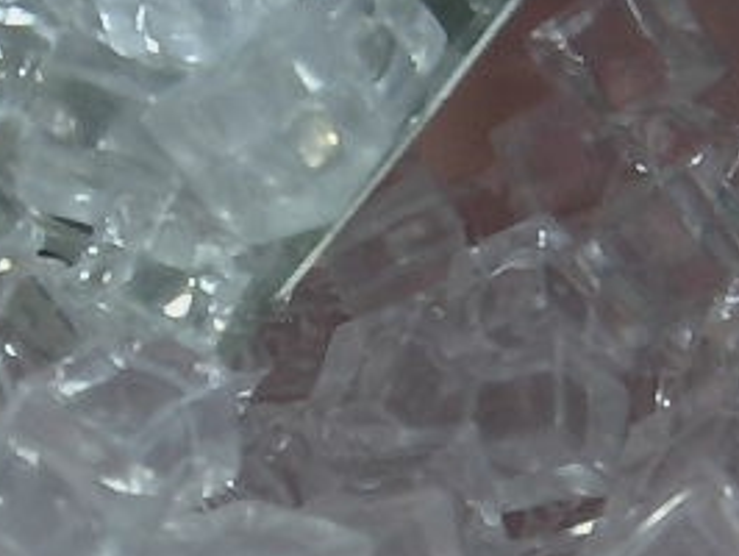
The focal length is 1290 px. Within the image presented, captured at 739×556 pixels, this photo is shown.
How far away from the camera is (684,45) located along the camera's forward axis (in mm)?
233

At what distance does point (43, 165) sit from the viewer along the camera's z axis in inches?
7.61

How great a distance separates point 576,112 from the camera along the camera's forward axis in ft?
0.780

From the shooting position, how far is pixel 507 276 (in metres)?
0.215

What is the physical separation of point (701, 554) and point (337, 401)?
0.206 feet

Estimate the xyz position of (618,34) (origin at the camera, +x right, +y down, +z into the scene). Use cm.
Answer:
(4.2, -4.2, 23.6)

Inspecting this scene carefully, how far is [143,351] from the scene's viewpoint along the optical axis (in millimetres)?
185

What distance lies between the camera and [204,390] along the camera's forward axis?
0.182m

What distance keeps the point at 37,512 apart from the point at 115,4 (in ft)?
0.250

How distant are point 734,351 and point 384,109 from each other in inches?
2.58

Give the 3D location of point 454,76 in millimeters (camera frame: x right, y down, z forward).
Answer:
(12, -29, 197)

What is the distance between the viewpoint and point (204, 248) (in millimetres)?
193

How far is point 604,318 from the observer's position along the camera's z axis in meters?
0.214

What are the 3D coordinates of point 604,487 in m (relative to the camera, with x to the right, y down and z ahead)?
(0.036, 0.032, 0.200)

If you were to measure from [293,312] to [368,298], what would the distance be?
0.017 meters

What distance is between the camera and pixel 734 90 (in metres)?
0.233
